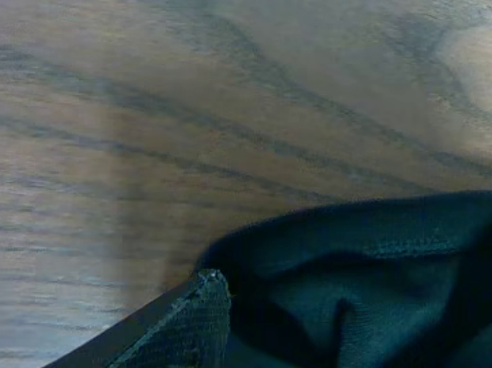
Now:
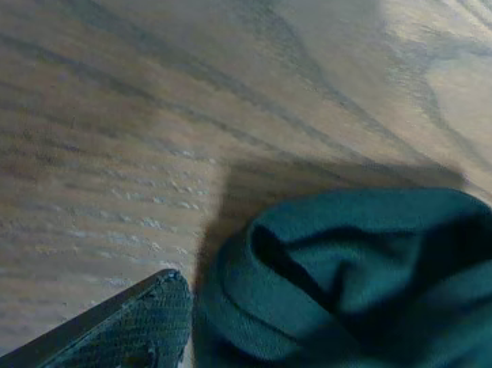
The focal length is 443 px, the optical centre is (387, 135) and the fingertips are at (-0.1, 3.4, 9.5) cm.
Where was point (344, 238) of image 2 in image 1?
[339, 269]
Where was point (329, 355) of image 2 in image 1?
out of view
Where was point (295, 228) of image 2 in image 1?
[271, 258]
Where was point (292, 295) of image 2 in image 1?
[254, 357]
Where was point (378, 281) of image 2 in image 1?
[392, 327]
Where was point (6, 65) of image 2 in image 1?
out of view
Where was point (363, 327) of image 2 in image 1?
out of view
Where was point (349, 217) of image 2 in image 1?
[346, 240]
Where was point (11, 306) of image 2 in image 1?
out of view
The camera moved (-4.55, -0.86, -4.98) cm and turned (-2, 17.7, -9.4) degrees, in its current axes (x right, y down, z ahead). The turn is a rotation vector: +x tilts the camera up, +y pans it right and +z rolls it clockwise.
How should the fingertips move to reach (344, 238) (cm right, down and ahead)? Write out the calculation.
Same point in image 1: (339, 269)
Lens distortion: small
Corrected for the turn = (339, 269) rotated by (2, -17.7, 9.4) degrees = (170, 242)
Shift in x = 170 − 344 = -174 px
Pixels from centre = 170 − 387 = -217 px
Depth = (focal length × move right − pixels from centre × move ahead) ÷ shift = (443 × (-4.55) − (-217) × (-4.98)) ÷ (-174) = (-2015.65 − 1080.66) ÷ (-174) = -3096.31 ÷ (-174) = 17.8 cm
Right of the camera = (x − centre x) × depth ÷ focal length = (344 − 387) × 17.8 ÷ 443 = -1.7 cm
Down from the camera = (y − centre y) × depth ÷ focal length = (238 − 135) × 17.8 ÷ 443 = 4.1 cm
Offset = (right, down, depth) − fingertips = (-1.7, 4.1, 17.8) − (-0.1, 3.4, 9.5) = (-1.6, 0.7, 8.3) cm
Between the fingers? no
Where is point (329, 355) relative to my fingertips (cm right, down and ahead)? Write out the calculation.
Same point in image 1: out of view, so can't triangulate
Depth by eye ≈ 15.3 cm
Right of the camera = (x − centre x) × depth ÷ focal length = (329 − 387) × 15.3 ÷ 443 = -2.0 cm
Down from the camera = (y − centre y) × depth ÷ focal length = (355 − 135) × 15.3 ÷ 443 = 7.6 cm
Offset = (right, down, depth) − fingertips = (-2.0, 7.6, 15.3) − (-0.1, 3.4, 9.5) = (-1.9, 4.2, 5.8) cm
Between the fingers? no
